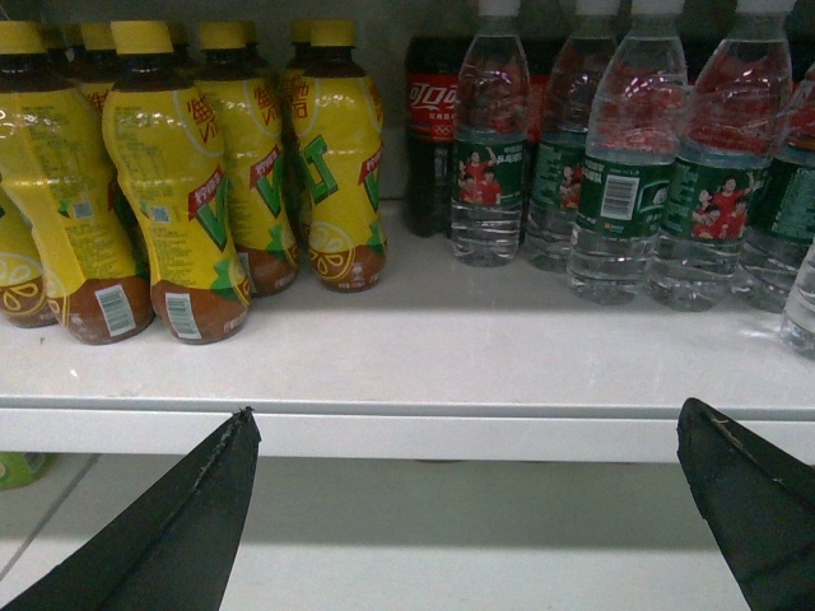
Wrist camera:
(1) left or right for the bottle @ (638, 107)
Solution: Right.
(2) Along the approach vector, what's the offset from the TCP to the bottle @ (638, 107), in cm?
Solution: Around 29.6 centimetres.
